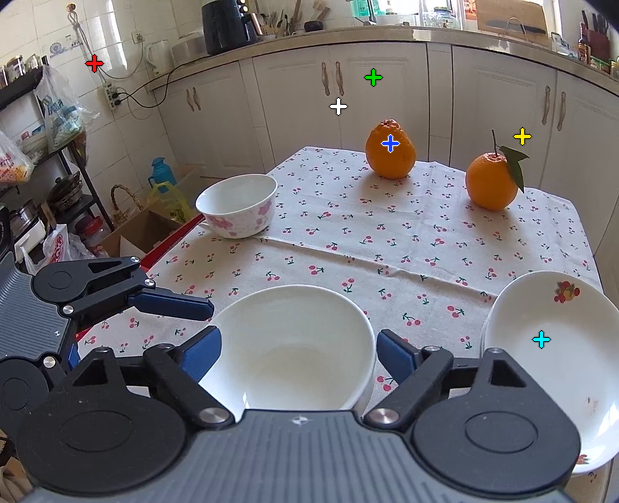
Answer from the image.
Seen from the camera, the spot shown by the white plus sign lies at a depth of 41 in.
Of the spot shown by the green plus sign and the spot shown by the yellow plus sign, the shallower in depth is the spot shown by the yellow plus sign.
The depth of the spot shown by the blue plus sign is 15 in.
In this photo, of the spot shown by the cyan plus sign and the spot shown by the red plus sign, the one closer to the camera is the spot shown by the cyan plus sign.
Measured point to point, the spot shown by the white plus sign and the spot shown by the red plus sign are 57 in apart.
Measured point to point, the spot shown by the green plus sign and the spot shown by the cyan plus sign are 40 in apart.
